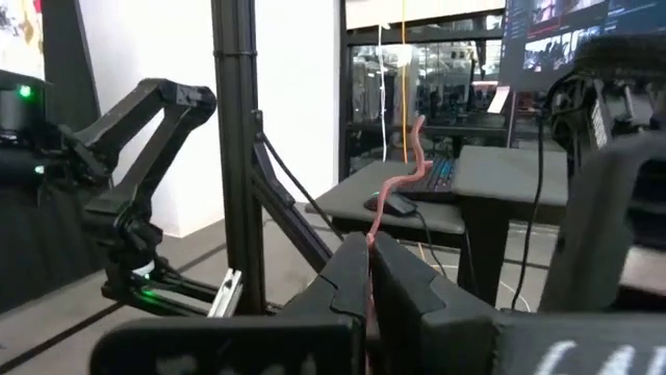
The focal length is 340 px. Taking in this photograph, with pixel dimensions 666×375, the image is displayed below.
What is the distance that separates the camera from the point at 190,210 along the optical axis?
2.737 m

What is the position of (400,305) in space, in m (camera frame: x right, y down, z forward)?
(0.013, 0.025, 0.070)

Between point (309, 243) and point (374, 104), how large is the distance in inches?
129.32

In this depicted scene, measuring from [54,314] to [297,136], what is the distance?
84.11 inches

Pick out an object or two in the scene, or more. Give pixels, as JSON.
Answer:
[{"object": "thin pink strand", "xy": [401, 178]}]

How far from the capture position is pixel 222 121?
35.9 cm

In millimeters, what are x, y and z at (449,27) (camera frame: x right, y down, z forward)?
(991, -1445, 3036)

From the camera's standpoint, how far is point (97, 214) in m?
0.474

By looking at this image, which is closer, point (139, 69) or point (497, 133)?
point (139, 69)

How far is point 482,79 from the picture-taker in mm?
3047

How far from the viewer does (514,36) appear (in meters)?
0.907

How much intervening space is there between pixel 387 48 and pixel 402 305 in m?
3.535

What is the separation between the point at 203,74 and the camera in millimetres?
2516

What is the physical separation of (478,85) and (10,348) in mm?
3560

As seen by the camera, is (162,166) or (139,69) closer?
(162,166)

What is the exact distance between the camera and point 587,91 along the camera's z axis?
0.324m

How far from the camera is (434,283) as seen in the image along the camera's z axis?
7.0 cm

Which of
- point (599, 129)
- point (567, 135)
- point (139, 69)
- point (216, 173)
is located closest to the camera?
point (599, 129)
